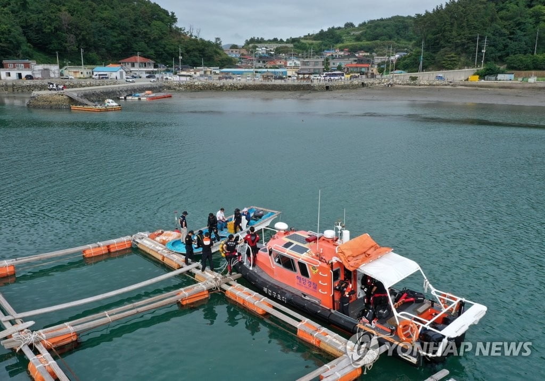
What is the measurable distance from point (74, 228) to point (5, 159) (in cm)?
1971

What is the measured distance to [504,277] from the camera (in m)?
16.5

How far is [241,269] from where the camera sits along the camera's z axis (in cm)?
1565

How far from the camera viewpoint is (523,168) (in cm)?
3291

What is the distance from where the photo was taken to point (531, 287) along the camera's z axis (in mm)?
15719

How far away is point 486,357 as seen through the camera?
39.4 feet

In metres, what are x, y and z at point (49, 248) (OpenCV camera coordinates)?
(-10.31, 2.68, 19.00)

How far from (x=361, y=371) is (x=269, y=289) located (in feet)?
14.7

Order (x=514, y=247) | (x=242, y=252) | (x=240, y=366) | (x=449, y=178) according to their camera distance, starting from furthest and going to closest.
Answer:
(x=449, y=178)
(x=514, y=247)
(x=242, y=252)
(x=240, y=366)

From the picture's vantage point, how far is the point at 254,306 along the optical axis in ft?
45.4

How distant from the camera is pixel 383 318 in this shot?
12211 millimetres

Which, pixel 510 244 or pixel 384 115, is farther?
pixel 384 115

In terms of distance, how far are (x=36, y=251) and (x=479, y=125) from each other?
52.1 m

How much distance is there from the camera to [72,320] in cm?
1380

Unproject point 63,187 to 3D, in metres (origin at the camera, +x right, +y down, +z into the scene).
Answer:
(-14.20, -0.22, 27.97)

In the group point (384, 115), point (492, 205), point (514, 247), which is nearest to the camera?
point (514, 247)

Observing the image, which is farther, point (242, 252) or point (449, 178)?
point (449, 178)

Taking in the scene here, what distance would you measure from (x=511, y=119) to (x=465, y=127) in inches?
404

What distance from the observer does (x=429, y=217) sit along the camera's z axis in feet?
74.8

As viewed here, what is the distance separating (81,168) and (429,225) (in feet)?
85.8

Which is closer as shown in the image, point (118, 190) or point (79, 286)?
point (79, 286)

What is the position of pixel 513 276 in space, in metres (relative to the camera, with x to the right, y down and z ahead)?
(9.71, 3.45, 16.58)

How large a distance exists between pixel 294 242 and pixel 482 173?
2358 centimetres
